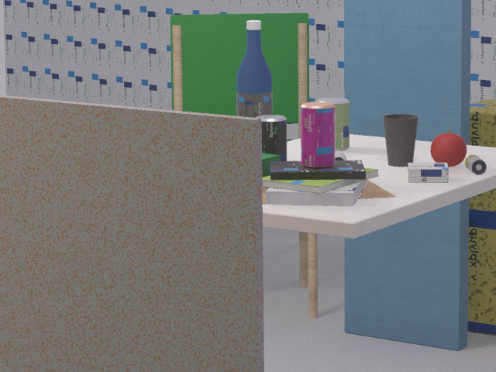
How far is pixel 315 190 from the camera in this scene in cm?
343.9

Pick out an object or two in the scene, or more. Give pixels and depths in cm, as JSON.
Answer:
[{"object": "cup", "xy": [400, 138], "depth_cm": 383.6}, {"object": "book", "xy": [309, 173], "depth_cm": 349.5}]

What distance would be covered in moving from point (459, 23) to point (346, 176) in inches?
55.44

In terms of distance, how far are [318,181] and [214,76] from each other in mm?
2127

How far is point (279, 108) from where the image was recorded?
18.350ft

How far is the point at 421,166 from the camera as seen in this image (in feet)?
12.12

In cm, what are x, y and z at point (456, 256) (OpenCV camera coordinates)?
(55.8, 18.8, 491.1)

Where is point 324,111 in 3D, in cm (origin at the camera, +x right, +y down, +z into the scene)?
(14.6, -14.2, 350.3)

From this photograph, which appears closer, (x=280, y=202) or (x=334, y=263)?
(x=280, y=202)

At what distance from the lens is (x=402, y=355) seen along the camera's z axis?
4.93 meters

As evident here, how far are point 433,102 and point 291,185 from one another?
1482mm

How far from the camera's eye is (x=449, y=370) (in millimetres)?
4784

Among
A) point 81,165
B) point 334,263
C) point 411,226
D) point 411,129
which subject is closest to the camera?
point 81,165

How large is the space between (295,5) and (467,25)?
2796 mm

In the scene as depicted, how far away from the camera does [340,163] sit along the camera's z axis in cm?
358.6

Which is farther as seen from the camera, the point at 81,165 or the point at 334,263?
the point at 334,263

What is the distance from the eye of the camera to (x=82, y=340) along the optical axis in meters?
3.26

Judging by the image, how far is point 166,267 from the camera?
3.13 metres
